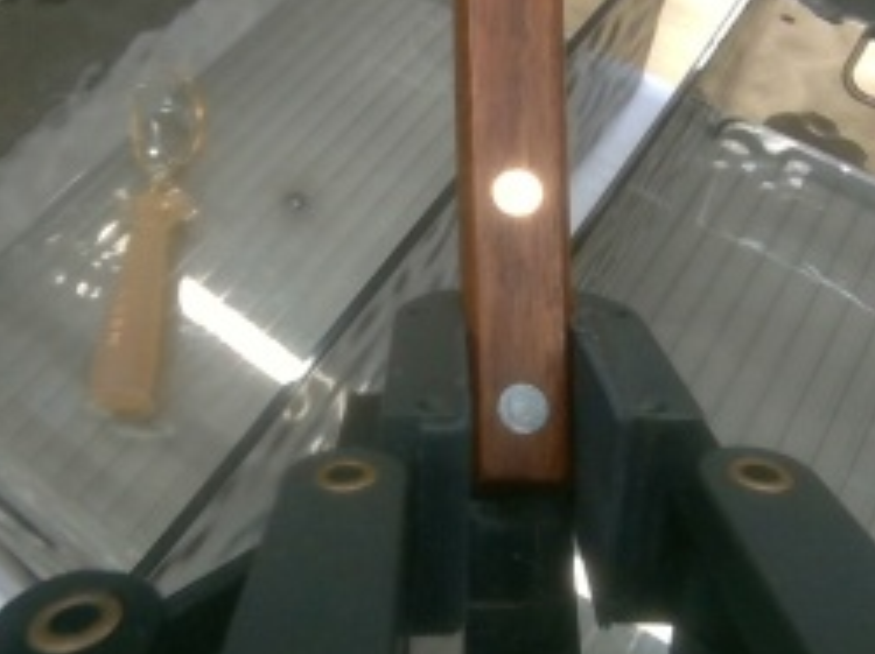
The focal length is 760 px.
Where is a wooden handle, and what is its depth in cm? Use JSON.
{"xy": [127, 354], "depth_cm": 23.8}
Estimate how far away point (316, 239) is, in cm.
26.6
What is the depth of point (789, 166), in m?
0.28
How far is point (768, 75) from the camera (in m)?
0.27
